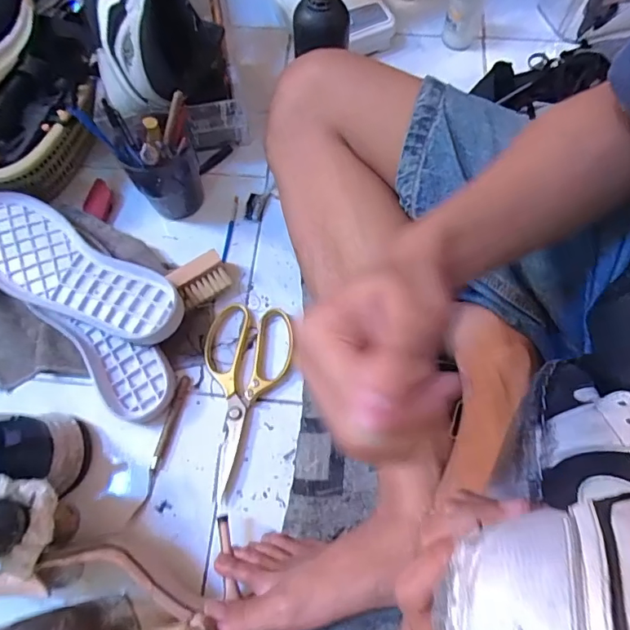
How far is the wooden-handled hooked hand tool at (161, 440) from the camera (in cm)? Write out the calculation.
Edges: (187, 376), (138, 514)
Actual size across the view ≈ 15.0 cm
Size in the image = sqrt((187 - 138)^2 + (514 - 376)^2) = 146 px
Focal length ≈ 460 px
Distance = focal length * actual size / size in the image = 460 * 15.0 / 146 = 47.3 cm
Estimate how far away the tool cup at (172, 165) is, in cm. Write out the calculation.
Edges: (104, 98), (177, 220)
Actual size across the view ≈ 16.8 cm
Size in the image = sqrt((177 - 104)^2 + (220 - 98)^2) = 142 px
Distance = focal length * actual size / size in the image = 460 * 16.8 / 142 = 54.4 cm
